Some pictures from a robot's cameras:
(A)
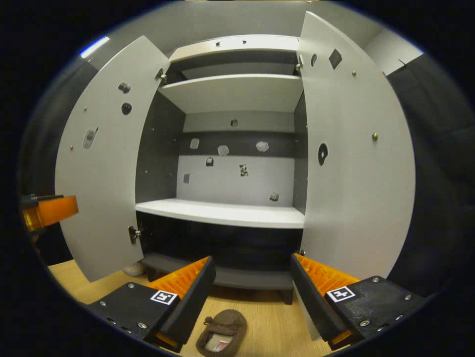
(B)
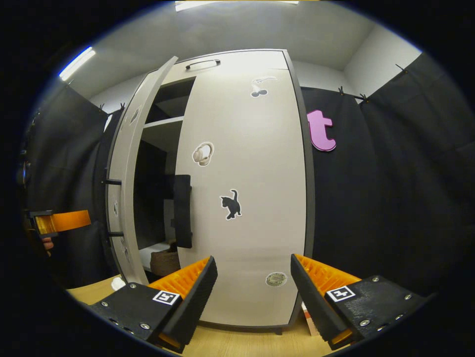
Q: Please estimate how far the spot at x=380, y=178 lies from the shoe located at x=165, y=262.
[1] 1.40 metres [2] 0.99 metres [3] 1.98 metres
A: 2
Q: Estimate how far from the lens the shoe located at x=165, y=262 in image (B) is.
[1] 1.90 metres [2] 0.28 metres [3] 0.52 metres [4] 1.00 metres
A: 2
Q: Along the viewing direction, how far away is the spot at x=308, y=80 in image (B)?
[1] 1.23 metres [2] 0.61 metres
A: 1
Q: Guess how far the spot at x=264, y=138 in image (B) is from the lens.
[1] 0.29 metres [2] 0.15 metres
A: 1
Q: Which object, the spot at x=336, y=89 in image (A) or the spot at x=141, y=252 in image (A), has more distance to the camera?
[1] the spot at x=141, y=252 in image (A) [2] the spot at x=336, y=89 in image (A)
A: 1
